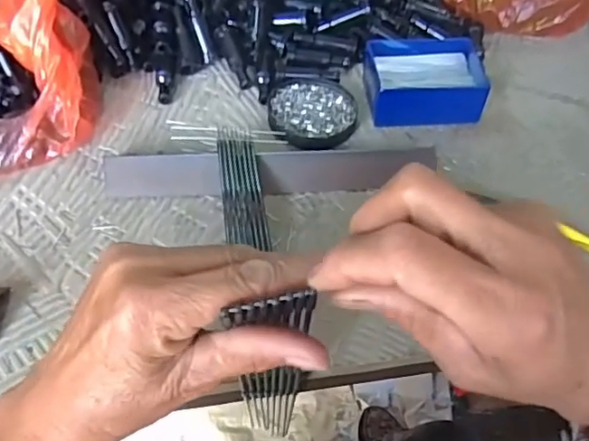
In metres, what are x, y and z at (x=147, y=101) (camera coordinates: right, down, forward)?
(-0.140, -0.115, 0.593)

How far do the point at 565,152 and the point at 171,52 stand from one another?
15.96 inches

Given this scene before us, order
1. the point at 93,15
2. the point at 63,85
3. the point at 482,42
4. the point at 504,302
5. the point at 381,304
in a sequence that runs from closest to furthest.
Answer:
the point at 504,302 < the point at 381,304 < the point at 63,85 < the point at 93,15 < the point at 482,42

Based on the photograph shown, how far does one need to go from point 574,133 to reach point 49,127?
0.499 m

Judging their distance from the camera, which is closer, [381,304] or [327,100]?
[381,304]

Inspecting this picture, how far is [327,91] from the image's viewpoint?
0.594m

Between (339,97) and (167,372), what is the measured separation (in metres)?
0.424

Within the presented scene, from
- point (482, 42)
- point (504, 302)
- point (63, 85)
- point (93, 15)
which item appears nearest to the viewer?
point (504, 302)

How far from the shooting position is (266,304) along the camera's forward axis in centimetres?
20.6

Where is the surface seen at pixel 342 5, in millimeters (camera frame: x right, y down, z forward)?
(56, -235, 649)

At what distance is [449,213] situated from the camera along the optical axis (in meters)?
0.183

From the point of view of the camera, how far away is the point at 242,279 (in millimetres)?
213

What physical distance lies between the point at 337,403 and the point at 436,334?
1.039m

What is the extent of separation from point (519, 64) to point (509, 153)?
15.0 cm

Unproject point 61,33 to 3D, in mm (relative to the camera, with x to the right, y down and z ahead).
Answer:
(-196, -160, 533)

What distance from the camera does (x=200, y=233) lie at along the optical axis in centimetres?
49.2

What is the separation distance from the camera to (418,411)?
3.783 feet

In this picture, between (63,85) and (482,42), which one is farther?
(482,42)

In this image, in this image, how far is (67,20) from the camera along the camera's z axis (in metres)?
0.546

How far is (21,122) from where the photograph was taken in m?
0.518

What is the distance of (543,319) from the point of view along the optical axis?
17.0 centimetres

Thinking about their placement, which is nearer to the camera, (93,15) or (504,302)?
(504,302)

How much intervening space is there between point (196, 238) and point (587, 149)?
39.1 cm
